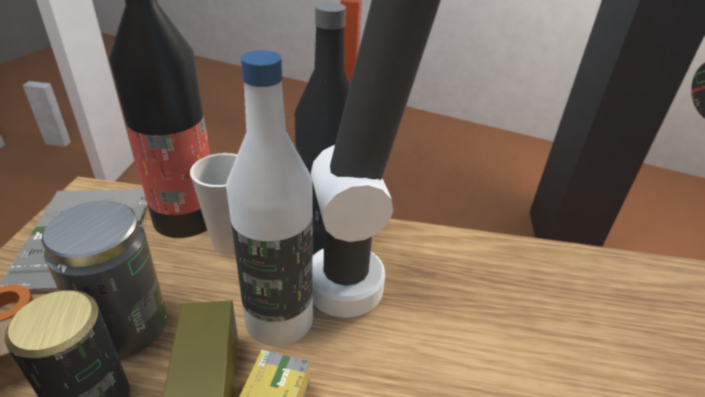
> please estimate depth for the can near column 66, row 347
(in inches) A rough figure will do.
~15 inches
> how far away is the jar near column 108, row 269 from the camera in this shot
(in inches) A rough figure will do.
~17 inches
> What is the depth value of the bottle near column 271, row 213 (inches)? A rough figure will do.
~16 inches
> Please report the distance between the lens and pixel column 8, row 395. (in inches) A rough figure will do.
~18 inches
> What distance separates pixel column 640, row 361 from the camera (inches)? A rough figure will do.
~21 inches
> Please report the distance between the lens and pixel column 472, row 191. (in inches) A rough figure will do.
~90 inches
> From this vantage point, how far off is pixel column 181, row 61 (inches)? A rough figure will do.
~21 inches
